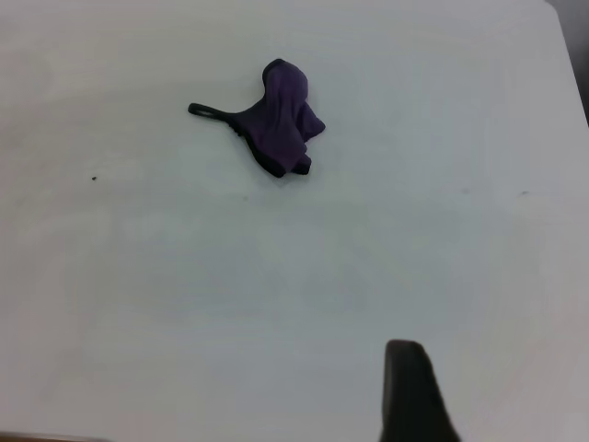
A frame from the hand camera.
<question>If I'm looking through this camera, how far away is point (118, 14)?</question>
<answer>Approximately 27.1 in.</answer>
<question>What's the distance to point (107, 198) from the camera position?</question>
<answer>Approximately 21.7 in.</answer>
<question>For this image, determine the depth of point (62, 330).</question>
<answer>Approximately 19.0 in.</answer>
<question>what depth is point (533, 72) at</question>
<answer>Approximately 26.2 in.</answer>
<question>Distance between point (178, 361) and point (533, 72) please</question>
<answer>Approximately 20.4 in.</answer>
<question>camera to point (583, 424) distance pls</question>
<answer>Approximately 18.1 in.</answer>
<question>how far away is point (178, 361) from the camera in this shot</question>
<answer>Approximately 18.6 in.</answer>
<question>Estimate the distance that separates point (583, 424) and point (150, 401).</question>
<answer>Approximately 13.9 in.</answer>
